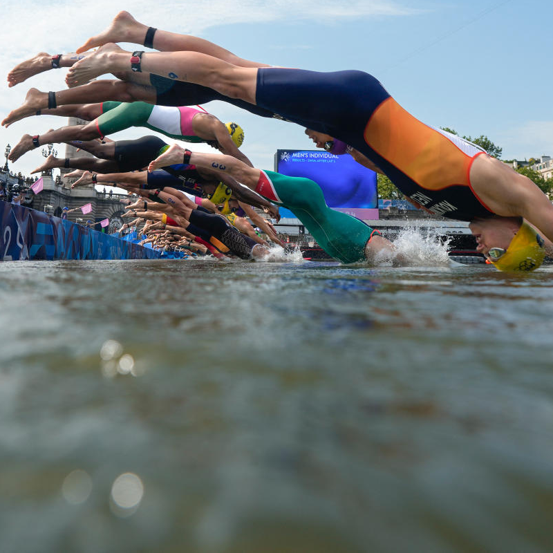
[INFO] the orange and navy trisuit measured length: 0.9 meters.
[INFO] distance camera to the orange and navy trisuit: 1.8 meters.
